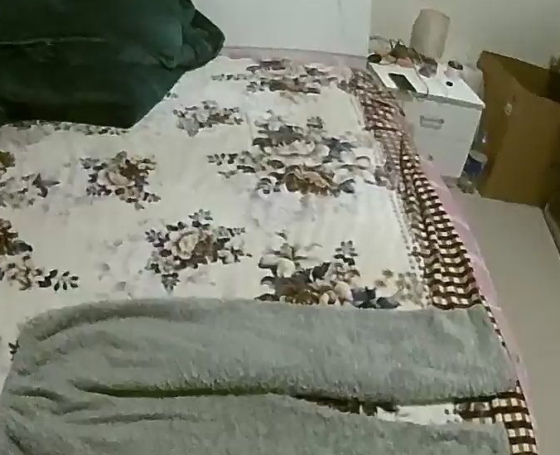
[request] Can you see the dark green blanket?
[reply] yes
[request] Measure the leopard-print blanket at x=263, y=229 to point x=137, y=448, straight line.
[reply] not in frame
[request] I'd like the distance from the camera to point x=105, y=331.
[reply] roughly 31.5 inches
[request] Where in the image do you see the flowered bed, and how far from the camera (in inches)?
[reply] x=64, y=203, 41.8 inches
